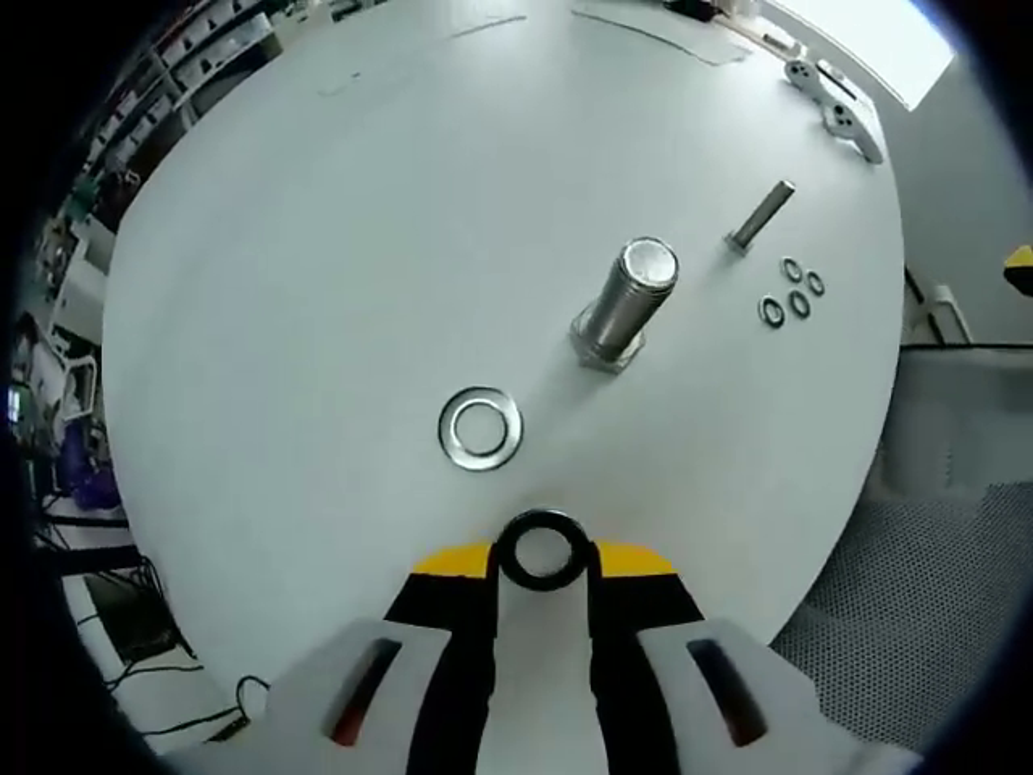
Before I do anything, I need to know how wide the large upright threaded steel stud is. around 0.018 m
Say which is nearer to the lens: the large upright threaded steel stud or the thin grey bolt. the large upright threaded steel stud
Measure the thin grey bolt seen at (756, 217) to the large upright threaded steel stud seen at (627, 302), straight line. around 0.121 m
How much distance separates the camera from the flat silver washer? around 0.145 m
